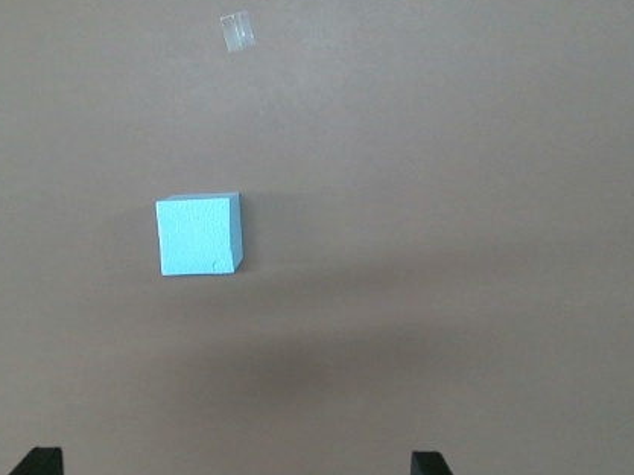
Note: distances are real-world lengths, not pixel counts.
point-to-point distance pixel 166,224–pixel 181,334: 0.12 metres
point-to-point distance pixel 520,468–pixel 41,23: 0.63 metres
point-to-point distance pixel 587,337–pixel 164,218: 0.41 metres
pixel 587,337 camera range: 0.58 metres
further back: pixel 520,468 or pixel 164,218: pixel 520,468
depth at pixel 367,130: 0.54 metres
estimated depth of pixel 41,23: 0.52 metres
